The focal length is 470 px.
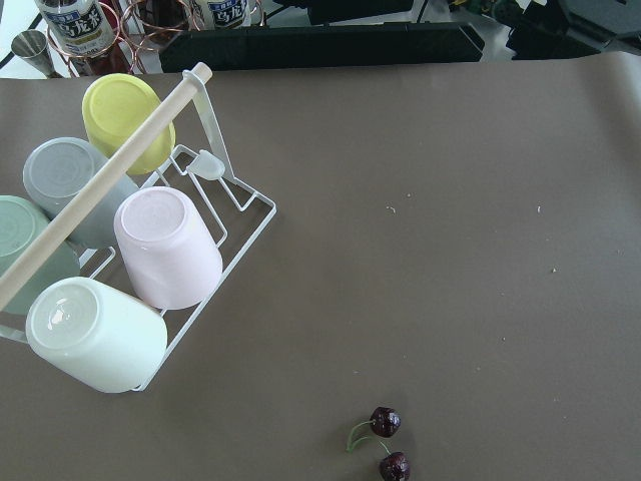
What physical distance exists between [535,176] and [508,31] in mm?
295

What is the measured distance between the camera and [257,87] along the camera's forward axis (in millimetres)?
554

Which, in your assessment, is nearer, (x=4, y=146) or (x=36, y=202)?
(x=36, y=202)

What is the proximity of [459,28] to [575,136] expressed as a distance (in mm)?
188

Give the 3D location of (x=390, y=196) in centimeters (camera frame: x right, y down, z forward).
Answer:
(7.7, -5.1, 51.6)

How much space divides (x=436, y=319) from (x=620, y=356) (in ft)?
0.63

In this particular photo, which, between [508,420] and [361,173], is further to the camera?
[361,173]

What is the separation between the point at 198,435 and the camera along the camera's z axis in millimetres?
429

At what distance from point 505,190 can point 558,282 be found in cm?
11.4

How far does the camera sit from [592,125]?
1.836 ft

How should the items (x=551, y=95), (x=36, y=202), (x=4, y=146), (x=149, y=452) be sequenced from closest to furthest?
(x=36, y=202) < (x=149, y=452) < (x=4, y=146) < (x=551, y=95)

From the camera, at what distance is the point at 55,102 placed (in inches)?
20.93

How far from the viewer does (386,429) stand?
0.42 metres

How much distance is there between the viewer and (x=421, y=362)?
18.13 inches

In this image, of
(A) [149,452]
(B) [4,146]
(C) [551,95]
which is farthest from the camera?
(C) [551,95]

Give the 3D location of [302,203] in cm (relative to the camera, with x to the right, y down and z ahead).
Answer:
(-2.0, -4.3, 50.8)

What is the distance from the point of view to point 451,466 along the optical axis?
431mm

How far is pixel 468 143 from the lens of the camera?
0.54m

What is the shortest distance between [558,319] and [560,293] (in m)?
0.03

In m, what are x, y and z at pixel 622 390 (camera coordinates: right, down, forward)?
(0.300, 0.147, 0.462)

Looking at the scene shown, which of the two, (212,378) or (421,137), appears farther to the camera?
(421,137)

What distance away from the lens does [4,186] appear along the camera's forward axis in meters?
0.50

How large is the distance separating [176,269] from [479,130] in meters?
0.39
